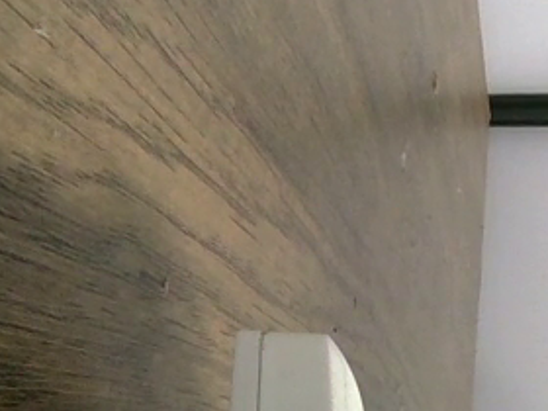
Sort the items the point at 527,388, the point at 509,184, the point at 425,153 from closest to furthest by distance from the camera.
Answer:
the point at 425,153
the point at 527,388
the point at 509,184

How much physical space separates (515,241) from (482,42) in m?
0.233

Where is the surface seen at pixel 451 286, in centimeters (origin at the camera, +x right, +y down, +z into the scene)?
(12.1, 5.6, 51.7)

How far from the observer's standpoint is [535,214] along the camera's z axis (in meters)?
0.848

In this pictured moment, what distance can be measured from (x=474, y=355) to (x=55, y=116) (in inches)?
28.60

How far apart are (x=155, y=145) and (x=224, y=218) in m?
0.028

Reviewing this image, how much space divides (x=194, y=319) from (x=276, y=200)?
0.046 meters

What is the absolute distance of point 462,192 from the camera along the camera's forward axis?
1.941 ft

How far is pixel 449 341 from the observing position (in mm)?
529

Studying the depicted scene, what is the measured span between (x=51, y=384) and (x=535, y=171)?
84.6 cm

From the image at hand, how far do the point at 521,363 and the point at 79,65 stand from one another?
77.3 centimetres

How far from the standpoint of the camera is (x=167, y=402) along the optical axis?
0.118 metres

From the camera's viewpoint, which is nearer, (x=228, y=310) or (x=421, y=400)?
(x=228, y=310)

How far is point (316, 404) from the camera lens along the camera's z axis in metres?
0.086

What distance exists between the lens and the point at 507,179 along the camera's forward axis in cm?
87.3

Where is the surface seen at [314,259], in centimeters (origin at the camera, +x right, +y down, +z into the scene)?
(1.0, 1.4, 19.7)

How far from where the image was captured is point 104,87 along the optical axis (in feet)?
0.327

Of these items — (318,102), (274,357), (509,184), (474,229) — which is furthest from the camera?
(509,184)

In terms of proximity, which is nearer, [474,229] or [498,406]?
[474,229]

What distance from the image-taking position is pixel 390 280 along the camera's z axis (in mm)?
302

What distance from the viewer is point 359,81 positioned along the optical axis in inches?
9.44

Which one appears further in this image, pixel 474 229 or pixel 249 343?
pixel 474 229

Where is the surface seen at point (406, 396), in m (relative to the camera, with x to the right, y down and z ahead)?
(0.062, 0.089, 0.351)
